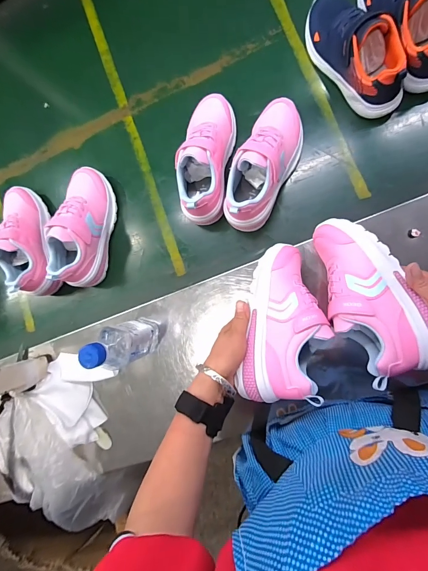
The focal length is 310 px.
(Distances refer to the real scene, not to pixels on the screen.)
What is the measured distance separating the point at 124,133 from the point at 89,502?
0.75m

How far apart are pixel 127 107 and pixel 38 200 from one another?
0.26m

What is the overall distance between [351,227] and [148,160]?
408 mm

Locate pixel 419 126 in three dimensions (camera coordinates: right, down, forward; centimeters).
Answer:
(34.8, -26.9, 48.6)

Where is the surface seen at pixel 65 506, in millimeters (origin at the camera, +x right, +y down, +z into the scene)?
(-268, 400, 599)

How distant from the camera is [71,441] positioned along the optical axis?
1.937ft

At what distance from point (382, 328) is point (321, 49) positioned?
0.47 metres

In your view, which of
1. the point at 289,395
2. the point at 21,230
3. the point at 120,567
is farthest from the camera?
the point at 21,230

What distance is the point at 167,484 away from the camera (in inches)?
12.63

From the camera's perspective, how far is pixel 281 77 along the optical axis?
0.53m

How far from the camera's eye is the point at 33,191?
2.080 ft

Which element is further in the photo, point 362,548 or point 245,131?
point 245,131

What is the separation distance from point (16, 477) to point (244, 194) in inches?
26.97

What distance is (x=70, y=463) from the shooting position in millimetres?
579

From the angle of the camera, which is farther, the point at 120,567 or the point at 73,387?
the point at 73,387

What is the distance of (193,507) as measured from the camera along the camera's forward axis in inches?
13.03

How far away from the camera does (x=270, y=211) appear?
52.1cm

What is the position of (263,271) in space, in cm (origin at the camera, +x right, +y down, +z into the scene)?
(7.0, -2.2, 42.5)

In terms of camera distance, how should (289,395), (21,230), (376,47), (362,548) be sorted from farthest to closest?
1. (21,230)
2. (376,47)
3. (289,395)
4. (362,548)

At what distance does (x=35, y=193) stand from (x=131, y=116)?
0.25 m

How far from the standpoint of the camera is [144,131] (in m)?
0.60

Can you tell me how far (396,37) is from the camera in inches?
16.44

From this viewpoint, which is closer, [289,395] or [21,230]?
[289,395]
